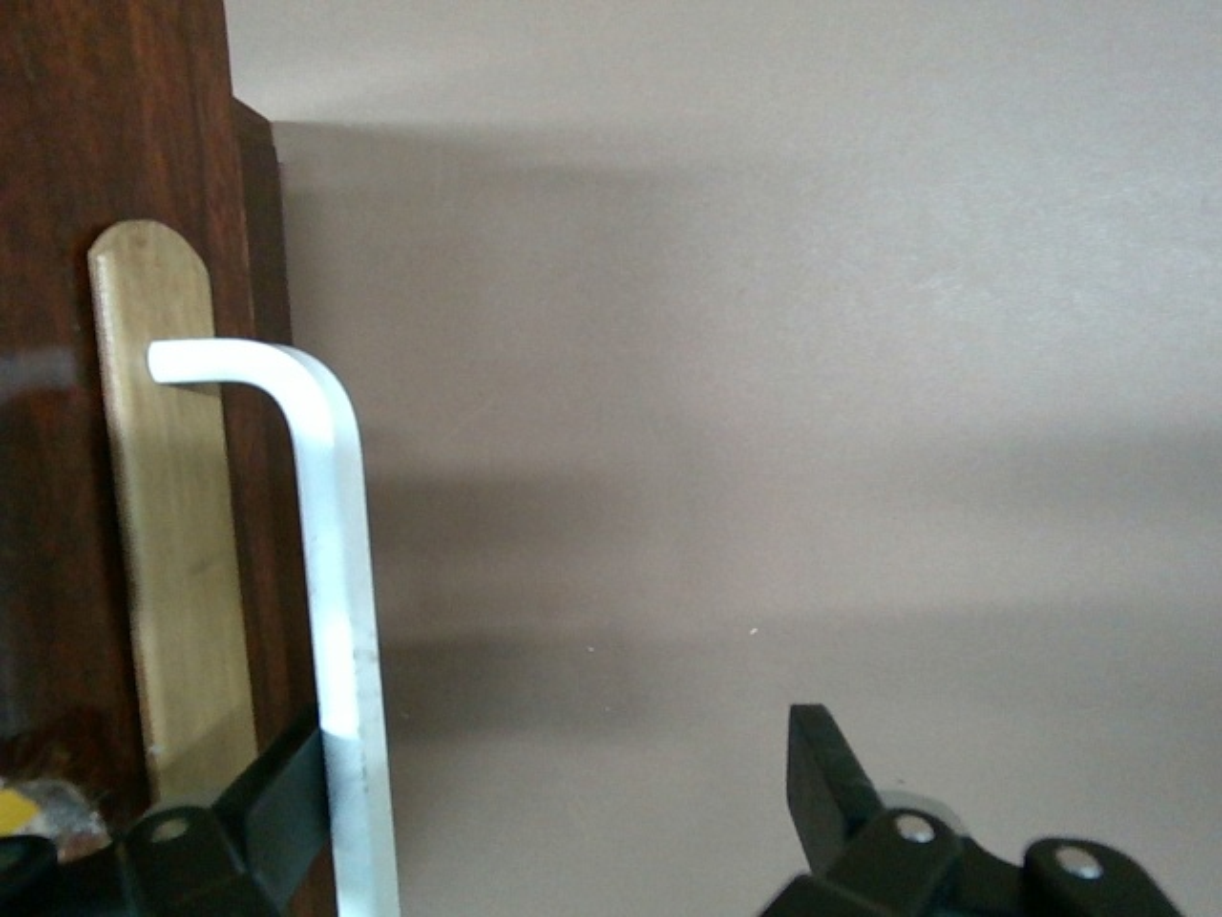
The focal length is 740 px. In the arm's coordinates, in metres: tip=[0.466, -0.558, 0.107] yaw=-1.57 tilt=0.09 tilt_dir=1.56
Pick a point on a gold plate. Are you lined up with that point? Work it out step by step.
Gold plate: at (176, 535)
Where the gripper would land: (617, 603)
Gap right in the picture ≈ -0.070 m
Gap up in the picture ≈ 0.053 m
Picture right, in the arm's axes = (cos(yaw), sin(yaw)) = (cos(-1.57), sin(-1.57)) = (0.001, -1.000)
Picture up, in the arm's axes = (-sin(yaw), cos(yaw)) = (1.000, 0.001)
Move = gap right * picture right + gap up * picture up = -0.070 * (0.001, -1.000) + 0.053 * (1.000, 0.001) = (0.053, 0.070) m
Goal = tip + move = (0.466, -0.558) + (0.053, 0.070) = (0.519, -0.488) m
Length of the move = sqrt(0.053^2 + 0.070^2) = 0.088 m
Lined up (within 0.02 m)? 0.088 >= 0.02, so no
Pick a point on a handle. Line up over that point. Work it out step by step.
Handle: at (354, 614)
Where the gripper would land: (617, 603)
Gap right in the picture ≈ -0.033 m
Gap up in the picture ≈ 0.040 m
Picture right, in the arm's axes = (cos(yaw), sin(yaw)) = (cos(-1.57), sin(-1.57)) = (0.001, -1.000)
Picture up, in the arm's axes = (-sin(yaw), cos(yaw)) = (1.000, 0.001)
Move = gap right * picture right + gap up * picture up = -0.033 * (0.001, -1.000) + 0.040 * (1.000, 0.001) = (0.040, 0.033) m
Goal = tip + move = (0.466, -0.558) + (0.040, 0.033) = (0.506, -0.525) m
Length of the move = sqrt(0.040^2 + 0.033^2) = 0.052 m
Lined up already (within 0.02 m)? 0.052 >= 0.02, so no
